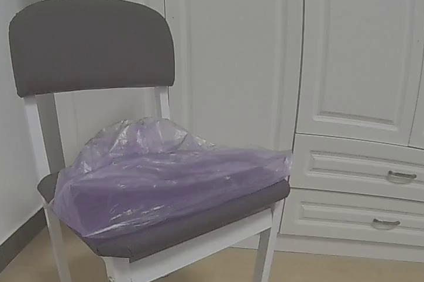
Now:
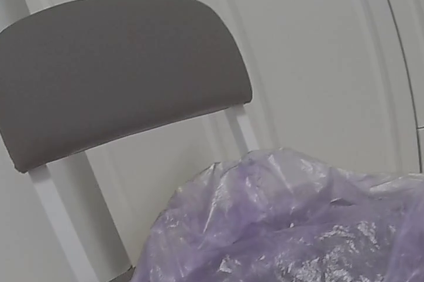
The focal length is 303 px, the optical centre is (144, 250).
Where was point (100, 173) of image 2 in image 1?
[60, 108]
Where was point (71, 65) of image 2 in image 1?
[66, 40]
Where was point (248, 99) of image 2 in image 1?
[170, 84]
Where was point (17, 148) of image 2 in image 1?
[22, 81]
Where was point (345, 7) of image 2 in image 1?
[269, 37]
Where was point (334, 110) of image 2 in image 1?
[237, 106]
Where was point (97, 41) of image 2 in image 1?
[85, 29]
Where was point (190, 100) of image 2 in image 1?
[132, 77]
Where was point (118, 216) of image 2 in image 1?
[66, 141]
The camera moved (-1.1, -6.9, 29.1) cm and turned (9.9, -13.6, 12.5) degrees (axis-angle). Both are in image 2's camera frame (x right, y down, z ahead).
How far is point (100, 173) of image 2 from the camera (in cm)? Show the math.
Match in image 1: (60, 108)
Lens distortion: too large to triangulate
Depth ~ 80.1 cm
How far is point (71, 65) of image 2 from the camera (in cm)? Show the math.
Match in image 1: (66, 40)
Lens distortion: too large to triangulate
Depth ~ 33.2 cm
